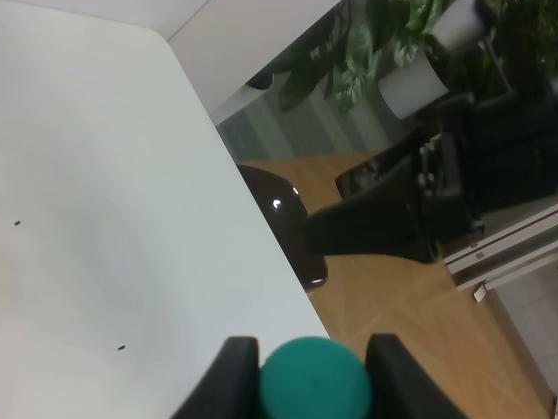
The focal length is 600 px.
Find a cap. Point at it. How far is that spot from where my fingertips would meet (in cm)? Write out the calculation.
Where the fingertips would meet: pixel (312, 379), depth ≈ 12.4 cm
Cap: pixel (315, 393), depth ≈ 10.8 cm
Forward = object depth - fingertip depth = 10.8 - 12.4 = -1.6 cm
Right of the fingertips ≈ 0.0 cm
Down from the fingertips ≈ -0.2 cm
Straight-line distance = √(forward² + right² + down²) = √((-1.6)² + 0.0² + (-0.2)²) = 1.6 cm
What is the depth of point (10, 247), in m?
0.417
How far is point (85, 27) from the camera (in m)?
0.589
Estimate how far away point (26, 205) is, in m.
0.443
